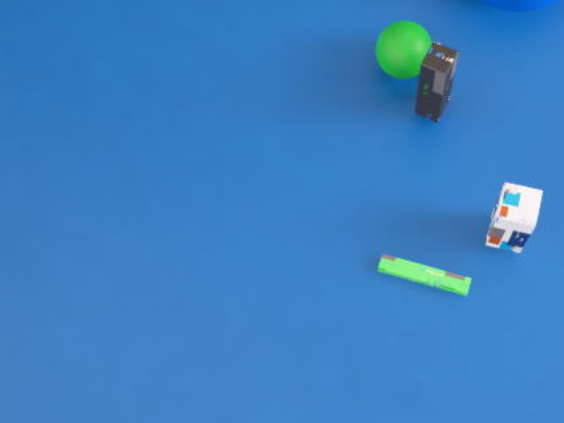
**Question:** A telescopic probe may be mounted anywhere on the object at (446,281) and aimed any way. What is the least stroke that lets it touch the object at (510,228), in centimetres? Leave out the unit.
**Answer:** 2.9

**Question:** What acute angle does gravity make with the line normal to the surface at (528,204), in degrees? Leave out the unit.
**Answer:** 0

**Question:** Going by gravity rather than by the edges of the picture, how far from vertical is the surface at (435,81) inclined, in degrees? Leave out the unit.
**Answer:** 0

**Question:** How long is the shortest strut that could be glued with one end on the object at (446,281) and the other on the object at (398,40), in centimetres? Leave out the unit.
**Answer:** 13.8

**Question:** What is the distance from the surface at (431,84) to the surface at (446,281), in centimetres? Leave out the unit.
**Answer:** 13.9

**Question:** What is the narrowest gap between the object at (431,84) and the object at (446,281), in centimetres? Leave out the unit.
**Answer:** 11.4

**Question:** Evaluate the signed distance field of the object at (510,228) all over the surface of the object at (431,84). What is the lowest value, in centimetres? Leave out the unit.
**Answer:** 8.3

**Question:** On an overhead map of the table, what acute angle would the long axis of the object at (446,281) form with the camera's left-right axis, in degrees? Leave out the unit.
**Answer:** 18

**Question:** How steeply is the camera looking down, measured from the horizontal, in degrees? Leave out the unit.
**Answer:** 68

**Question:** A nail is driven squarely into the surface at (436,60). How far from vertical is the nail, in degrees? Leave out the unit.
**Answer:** 1

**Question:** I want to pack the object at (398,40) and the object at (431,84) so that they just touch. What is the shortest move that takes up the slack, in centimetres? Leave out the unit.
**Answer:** 0.8

